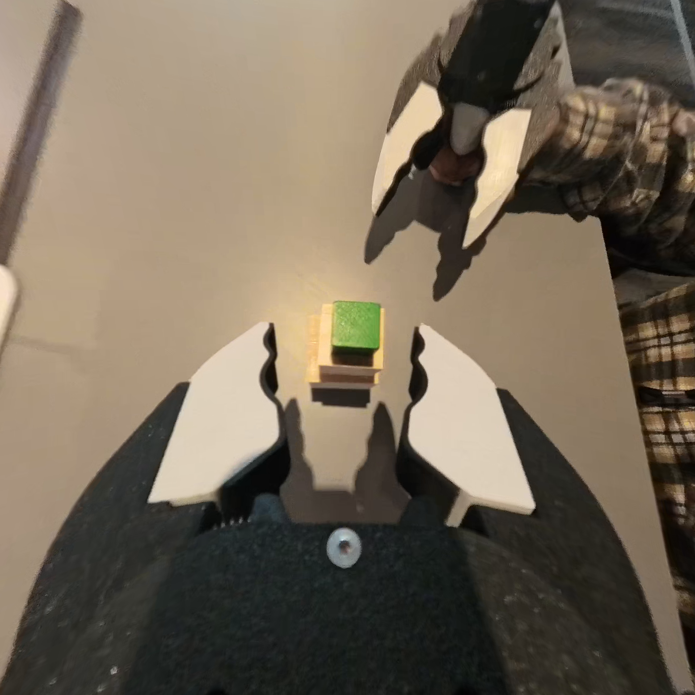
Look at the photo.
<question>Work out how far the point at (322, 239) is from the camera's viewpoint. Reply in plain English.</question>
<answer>The depth of the point at (322, 239) is 28.8cm.</answer>
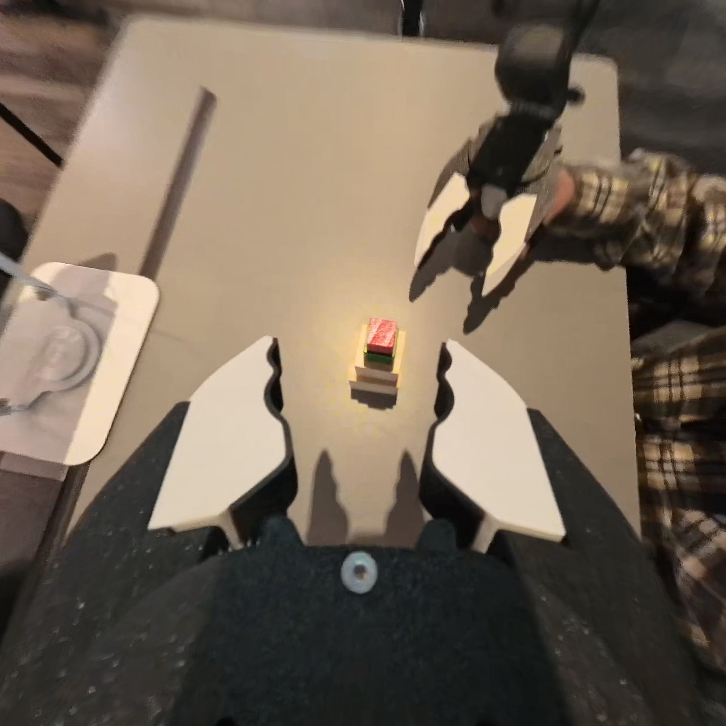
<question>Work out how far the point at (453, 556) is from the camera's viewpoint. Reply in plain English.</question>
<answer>The depth of the point at (453, 556) is 5.2cm.</answer>
